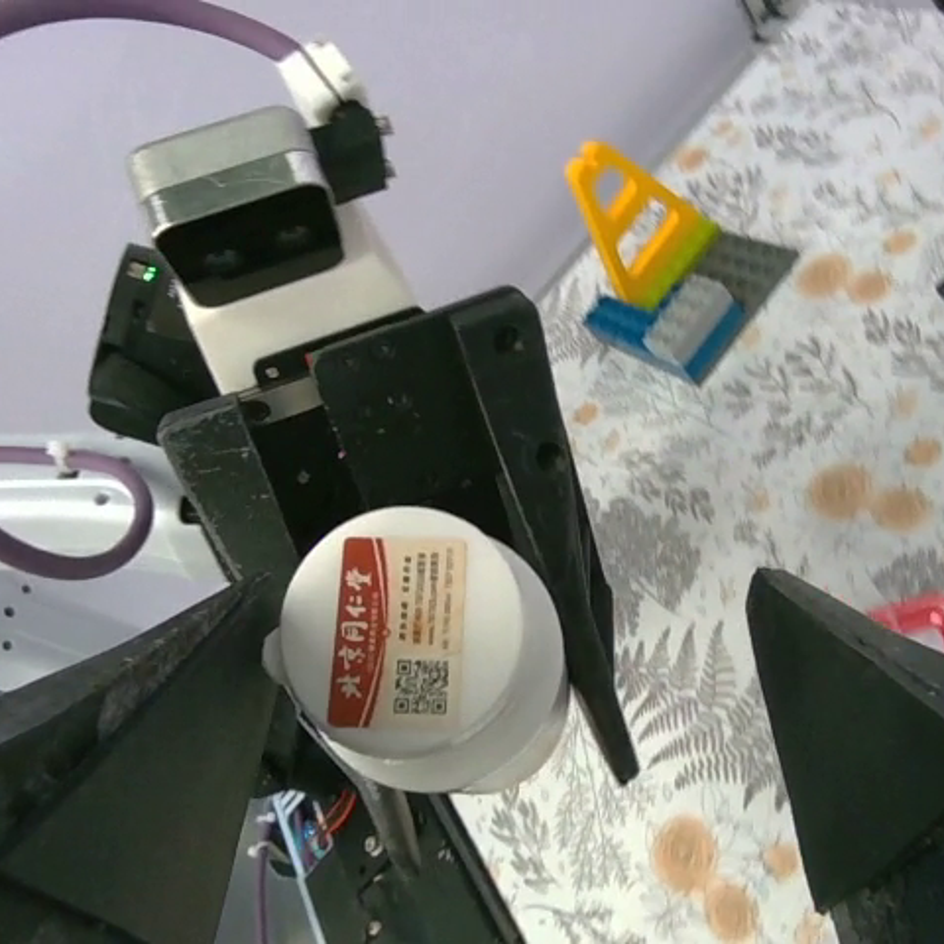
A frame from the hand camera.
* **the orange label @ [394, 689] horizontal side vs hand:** left
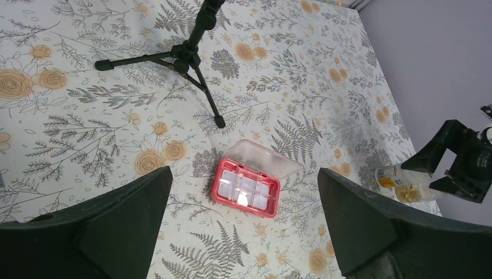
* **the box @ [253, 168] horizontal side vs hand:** right
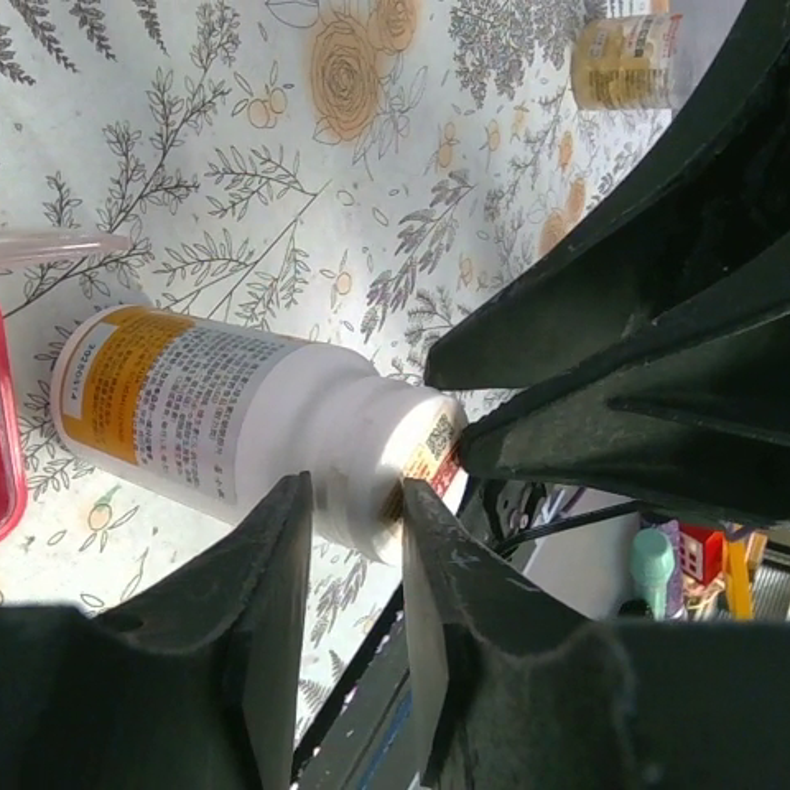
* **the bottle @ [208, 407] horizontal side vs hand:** left
